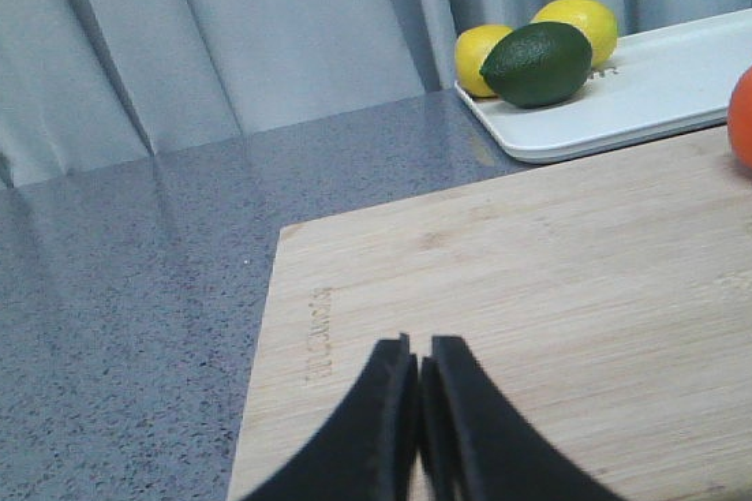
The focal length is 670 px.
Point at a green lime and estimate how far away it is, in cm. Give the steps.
Position in the image: (537, 64)
Endpoints: (505, 98), (575, 28)
Apparent size = sqrt((575 - 505)^2 + (98 - 28)^2) = 99 px
Actual size: about 7.4 cm
Depth = focal length * actual size / apparent size = 670 * 7.4 / 99 = 50.1 cm
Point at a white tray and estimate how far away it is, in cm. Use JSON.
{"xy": [668, 78], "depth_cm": 54.4}
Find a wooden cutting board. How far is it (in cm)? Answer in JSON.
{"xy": [653, 295], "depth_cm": 24.4}
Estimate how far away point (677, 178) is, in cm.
33.5
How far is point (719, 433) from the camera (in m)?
0.179
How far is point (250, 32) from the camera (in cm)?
63.5
